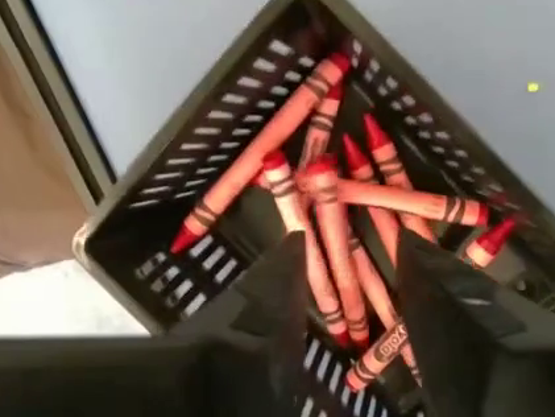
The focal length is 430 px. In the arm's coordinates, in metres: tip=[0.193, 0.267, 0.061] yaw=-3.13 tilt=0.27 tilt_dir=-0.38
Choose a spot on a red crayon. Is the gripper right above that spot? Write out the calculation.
Red crayon: at (338, 247)
Going straight down, the gripper lands at: (376, 196)
Error right in the image ≈ -0.012 m
Error up in the image ≈ -0.020 m
Image right, in the arm's axes = (cos(yaw), sin(yaw)) = (cos(-3.13), sin(-3.13)) = (-1.000, -0.012)
Image up, in the arm's axes = (-sin(yaw), cos(yaw)) = (0.012, -1.000)
Move = error right * image right + error up * image up = -0.012 * (-1.000, -0.012) + (-0.020) * (0.012, -1.000) = (0.012, 0.020) m
New position = tip + move = (0.193, 0.267) + (0.012, 0.020) = (0.205, 0.287) m
Distance to move = sqrt(0.012^2 + 0.020^2) = 0.023 m
Lined up (within 0.02 m)? 0.023 >= 0.02, so no
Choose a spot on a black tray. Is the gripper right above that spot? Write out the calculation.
Black tray: at (145, 227)
Going straight down, the gripper lands at: (376, 196)
Error right in the image ≈ -0.074 m
Error up in the image ≈ -0.008 m
Image right, in the arm's axes = (cos(yaw), sin(yaw)) = (cos(-3.13), sin(-3.13)) = (-1.000, -0.012)
Image up, in the arm's axes = (-sin(yaw), cos(yaw)) = (0.012, -1.000)
Move = error right * image right + error up * image up = -0.074 * (-1.000, -0.012) + (-0.008) * (0.012, -1.000) = (0.074, 0.009) m
New position = tip + move = (0.193, 0.267) + (0.074, 0.009) = (0.267, 0.276) m
Distance to move = sqrt(0.074^2 + 0.009^2) = 0.075 m
Lined up (within 0.02 m)? 0.075 >= 0.02, so no
